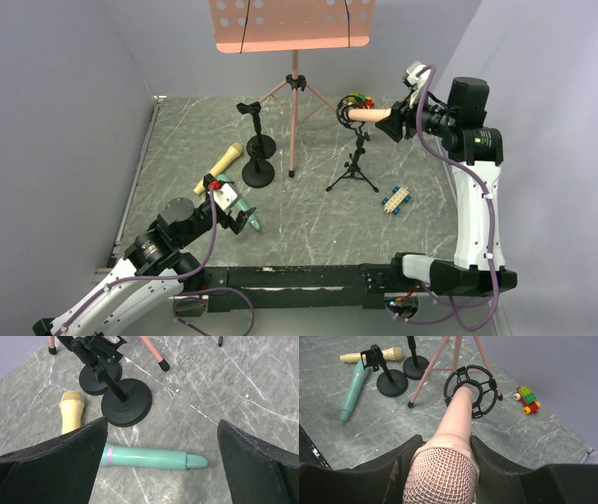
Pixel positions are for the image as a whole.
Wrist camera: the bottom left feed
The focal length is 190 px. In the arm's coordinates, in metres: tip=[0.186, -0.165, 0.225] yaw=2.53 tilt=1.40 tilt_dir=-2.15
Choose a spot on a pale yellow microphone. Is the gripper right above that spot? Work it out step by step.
Pale yellow microphone: at (71, 414)
Where the gripper would land: (187, 466)
Gap right in the picture ≈ -0.240 m
Gap up in the picture ≈ 0.105 m
Picture right, in the arm's axes = (cos(yaw), sin(yaw)) = (cos(2.53), sin(2.53)) = (-0.819, 0.574)
Picture up, in the arm's axes = (-sin(yaw), cos(yaw)) = (-0.574, -0.819)
Move = gap right × picture right + gap up × picture up = -0.240 × (-0.819, 0.574) + 0.105 × (-0.574, -0.819) = (0.136, -0.224) m
New position = tip + move = (0.186, -0.165) + (0.136, -0.224) = (0.322, -0.389) m
Distance to move = √(0.136² + (-0.224)²) = 0.262 m
Lined up (within 0.02 m)? 0.262 ≥ 0.02, so no
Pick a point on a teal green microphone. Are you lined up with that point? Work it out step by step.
Teal green microphone: at (153, 457)
Where the gripper would land: (187, 466)
Gap right in the picture ≈ -0.059 m
Gap up in the picture ≈ 0.015 m
Picture right, in the arm's axes = (cos(yaw), sin(yaw)) = (cos(2.53), sin(2.53)) = (-0.819, 0.574)
Picture up, in the arm's axes = (-sin(yaw), cos(yaw)) = (-0.574, -0.819)
Move = gap right × picture right + gap up × picture up = -0.059 × (-0.819, 0.574) + 0.015 × (-0.574, -0.819) = (0.040, -0.046) m
New position = tip + move = (0.186, -0.165) + (0.040, -0.046) = (0.226, -0.211) m
Distance to move = √(0.040² + (-0.046)²) = 0.061 m
Lined up (within 0.02 m)? 0.061 ≥ 0.02, so no
